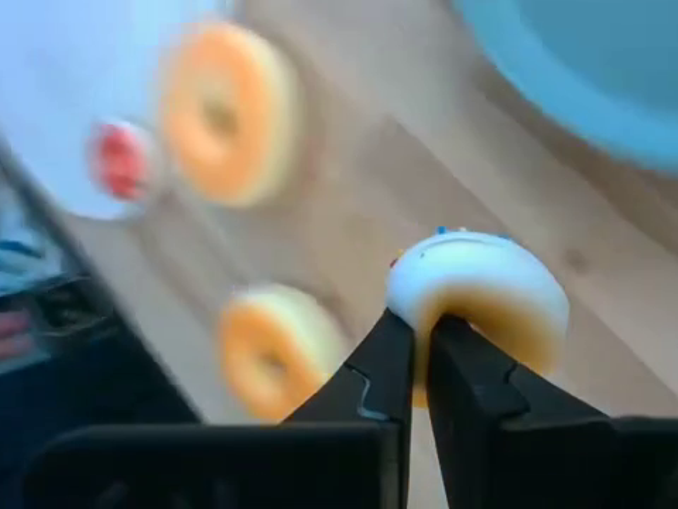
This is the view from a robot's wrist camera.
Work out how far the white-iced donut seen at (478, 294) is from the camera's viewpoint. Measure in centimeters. I'd say 9.0 cm.
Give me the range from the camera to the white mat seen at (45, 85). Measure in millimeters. Estimated at 335 mm.
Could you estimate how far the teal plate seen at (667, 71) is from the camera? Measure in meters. I'd say 0.119 m.
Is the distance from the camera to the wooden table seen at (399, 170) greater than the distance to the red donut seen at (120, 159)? No
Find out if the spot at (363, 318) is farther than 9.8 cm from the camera Yes
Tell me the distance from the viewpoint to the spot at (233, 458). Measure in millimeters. I'd estimate 35 mm.
